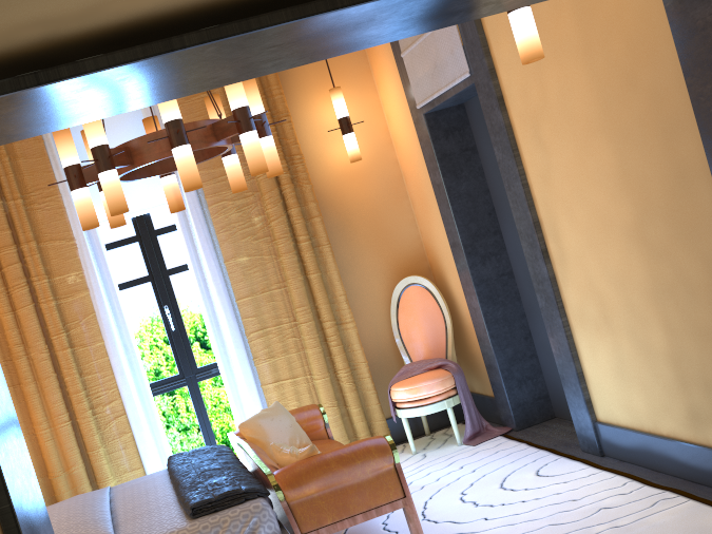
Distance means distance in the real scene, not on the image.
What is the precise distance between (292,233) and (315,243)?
0.18m

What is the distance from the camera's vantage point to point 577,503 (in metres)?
4.52

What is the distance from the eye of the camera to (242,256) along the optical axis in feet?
21.1

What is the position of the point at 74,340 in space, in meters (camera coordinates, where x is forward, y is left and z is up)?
(6.12, 1.88, -0.49)

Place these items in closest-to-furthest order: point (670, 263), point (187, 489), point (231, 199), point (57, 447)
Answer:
point (670, 263) < point (187, 489) < point (57, 447) < point (231, 199)

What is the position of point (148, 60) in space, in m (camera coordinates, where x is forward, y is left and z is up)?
(2.30, 0.51, 0.51)

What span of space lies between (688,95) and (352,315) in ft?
11.5

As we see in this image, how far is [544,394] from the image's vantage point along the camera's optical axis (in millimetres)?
6260

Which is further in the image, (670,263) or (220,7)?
(670,263)

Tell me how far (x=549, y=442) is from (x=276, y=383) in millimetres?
1885

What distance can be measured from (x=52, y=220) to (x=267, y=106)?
166 centimetres

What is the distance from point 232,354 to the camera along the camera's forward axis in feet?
21.0

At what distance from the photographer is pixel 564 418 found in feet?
20.2

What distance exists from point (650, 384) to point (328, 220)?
2873mm

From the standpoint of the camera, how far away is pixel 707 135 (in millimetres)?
3303

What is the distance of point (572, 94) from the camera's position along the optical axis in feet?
14.6

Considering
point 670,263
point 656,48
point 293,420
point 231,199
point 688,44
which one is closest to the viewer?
point 688,44

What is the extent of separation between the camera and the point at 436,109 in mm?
6045

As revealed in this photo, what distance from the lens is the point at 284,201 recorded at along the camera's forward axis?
6524 mm

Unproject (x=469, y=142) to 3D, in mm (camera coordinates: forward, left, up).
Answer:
(6197, -738, 806)

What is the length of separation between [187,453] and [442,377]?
177 cm

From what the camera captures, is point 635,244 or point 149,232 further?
point 149,232

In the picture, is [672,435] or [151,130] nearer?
[672,435]
